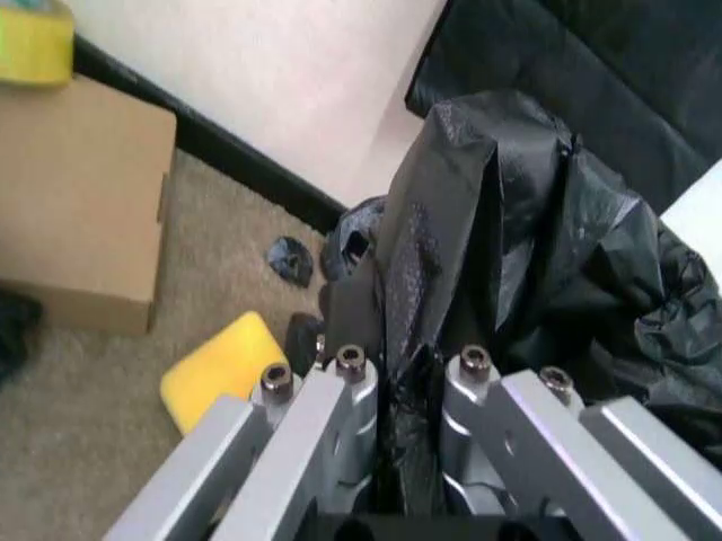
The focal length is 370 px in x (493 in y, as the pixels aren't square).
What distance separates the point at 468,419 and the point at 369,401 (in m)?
0.02

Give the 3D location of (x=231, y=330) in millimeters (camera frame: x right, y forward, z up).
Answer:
(-131, 375, -45)

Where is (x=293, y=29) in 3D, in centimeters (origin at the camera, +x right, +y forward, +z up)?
(-6.7, 37.2, 18.6)

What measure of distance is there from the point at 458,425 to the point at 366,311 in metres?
0.04

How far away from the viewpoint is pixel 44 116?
1.087 feet

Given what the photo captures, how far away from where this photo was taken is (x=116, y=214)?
333mm

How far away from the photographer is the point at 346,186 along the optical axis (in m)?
0.48

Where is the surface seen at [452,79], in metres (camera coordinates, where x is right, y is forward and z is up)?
(0.090, 0.350, 0.139)

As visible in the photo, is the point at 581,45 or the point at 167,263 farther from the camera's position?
the point at 167,263

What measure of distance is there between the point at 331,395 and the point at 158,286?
1.197ft

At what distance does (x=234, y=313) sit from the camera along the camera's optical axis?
41.5cm

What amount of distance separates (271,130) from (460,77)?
0.742 ft

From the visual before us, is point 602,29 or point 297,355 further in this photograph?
point 297,355

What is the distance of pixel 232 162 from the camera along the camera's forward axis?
0.47 m

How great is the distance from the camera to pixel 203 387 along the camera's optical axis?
33.7 centimetres

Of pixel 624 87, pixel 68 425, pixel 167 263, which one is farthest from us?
pixel 167 263

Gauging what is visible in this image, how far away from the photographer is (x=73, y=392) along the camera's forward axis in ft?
1.01

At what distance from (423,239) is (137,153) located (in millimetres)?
365

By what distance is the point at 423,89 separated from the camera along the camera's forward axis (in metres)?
0.35

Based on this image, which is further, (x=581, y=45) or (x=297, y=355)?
(x=297, y=355)

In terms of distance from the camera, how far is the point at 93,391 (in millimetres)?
314

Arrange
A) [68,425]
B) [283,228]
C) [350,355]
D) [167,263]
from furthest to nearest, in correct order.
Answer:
[283,228]
[167,263]
[68,425]
[350,355]

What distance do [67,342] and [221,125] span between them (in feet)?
0.79
